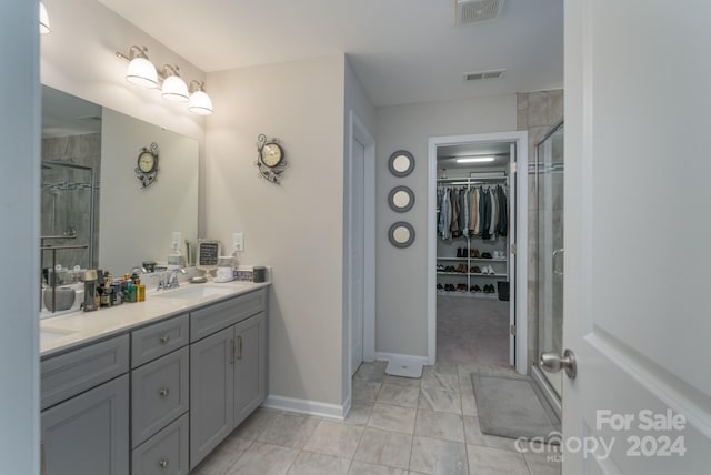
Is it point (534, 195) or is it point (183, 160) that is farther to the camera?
point (534, 195)

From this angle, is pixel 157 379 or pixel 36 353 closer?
pixel 36 353

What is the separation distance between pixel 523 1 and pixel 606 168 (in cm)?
169

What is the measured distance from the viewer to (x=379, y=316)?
3.28 m

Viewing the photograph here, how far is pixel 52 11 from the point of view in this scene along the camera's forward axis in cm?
153

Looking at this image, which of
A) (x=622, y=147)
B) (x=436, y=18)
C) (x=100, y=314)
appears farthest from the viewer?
(x=436, y=18)

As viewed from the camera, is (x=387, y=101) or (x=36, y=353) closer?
(x=36, y=353)

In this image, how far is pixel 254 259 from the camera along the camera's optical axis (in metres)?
2.41

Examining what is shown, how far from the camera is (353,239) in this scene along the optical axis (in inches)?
113

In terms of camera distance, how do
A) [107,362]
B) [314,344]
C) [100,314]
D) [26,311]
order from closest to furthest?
[26,311]
[107,362]
[100,314]
[314,344]

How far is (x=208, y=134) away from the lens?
2.50 meters

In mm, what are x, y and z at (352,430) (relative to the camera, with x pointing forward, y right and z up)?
(2100, -18, -1276)

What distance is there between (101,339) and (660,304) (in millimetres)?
1612

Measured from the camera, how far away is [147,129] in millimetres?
2047

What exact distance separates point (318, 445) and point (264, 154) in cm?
199

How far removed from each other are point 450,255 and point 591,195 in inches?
235

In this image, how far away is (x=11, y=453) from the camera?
1.23ft

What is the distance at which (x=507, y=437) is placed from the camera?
2.03m

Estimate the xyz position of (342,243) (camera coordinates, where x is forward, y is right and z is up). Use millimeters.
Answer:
(2238, -90, -43)

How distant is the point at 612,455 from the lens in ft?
1.87

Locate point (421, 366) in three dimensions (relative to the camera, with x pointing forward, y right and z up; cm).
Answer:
(306, 64, -125)

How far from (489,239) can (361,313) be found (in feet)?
12.4

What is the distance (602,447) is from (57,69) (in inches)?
97.8
